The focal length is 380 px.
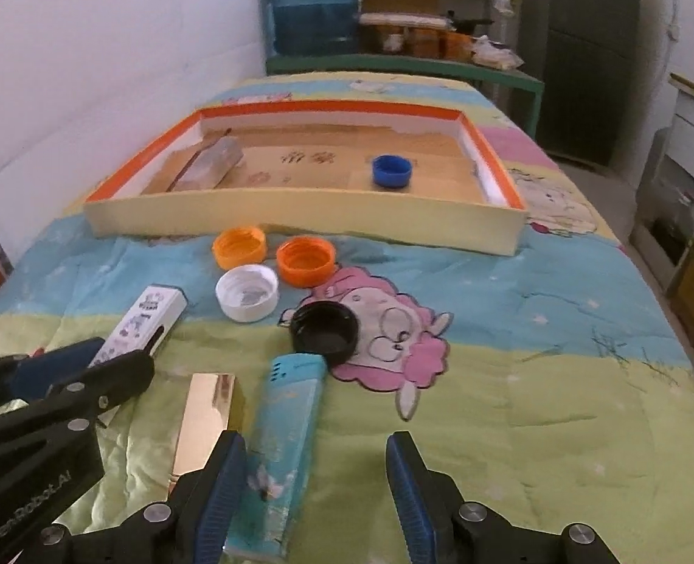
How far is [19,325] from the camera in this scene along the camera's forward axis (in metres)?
0.173

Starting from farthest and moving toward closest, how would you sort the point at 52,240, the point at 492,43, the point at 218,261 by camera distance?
1. the point at 492,43
2. the point at 52,240
3. the point at 218,261

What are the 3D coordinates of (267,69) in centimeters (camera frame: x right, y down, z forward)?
(-21.7, -63.6, 96.4)

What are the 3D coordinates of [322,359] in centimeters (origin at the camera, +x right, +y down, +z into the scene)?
(-1.0, 3.1, 15.0)

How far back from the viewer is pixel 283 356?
14.9 centimetres

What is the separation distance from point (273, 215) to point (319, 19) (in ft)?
3.332

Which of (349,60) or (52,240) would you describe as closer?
(52,240)

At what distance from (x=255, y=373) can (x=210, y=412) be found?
34 mm

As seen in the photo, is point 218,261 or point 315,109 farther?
point 315,109

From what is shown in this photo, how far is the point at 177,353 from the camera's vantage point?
162 mm

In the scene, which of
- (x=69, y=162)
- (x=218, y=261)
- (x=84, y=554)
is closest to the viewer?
(x=84, y=554)

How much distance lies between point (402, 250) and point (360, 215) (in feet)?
0.104

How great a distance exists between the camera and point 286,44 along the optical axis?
957 mm

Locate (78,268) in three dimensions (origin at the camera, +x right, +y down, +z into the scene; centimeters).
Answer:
(-18.5, -1.7, 21.4)

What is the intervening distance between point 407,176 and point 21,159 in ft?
1.104

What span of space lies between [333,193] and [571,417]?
0.550 feet

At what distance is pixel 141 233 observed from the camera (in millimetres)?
235

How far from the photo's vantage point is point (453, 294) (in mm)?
193

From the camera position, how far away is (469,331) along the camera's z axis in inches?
6.86

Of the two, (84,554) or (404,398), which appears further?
(404,398)

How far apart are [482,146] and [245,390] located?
10.82 inches

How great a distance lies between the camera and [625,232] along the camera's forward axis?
1.338 m

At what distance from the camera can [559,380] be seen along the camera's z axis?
0.501 feet
